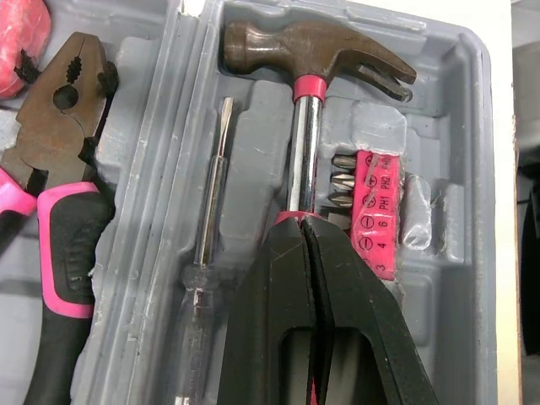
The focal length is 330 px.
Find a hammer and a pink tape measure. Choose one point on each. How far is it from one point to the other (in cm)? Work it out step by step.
Hammer: pixel (312, 51), depth ≈ 13.0 cm
Pink tape measure: pixel (375, 198), depth ≈ 12.2 cm
Gap in the image plane ≈ 6.2 cm
Depth gap = 13.0 − 12.2 = 0.8 cm
Total distance = √(gap in the image plane² + depth gap²) = √(6.2² + 0.8²) = 6.3 cm
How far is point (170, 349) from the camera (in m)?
0.107
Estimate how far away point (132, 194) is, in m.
0.112
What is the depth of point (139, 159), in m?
0.115
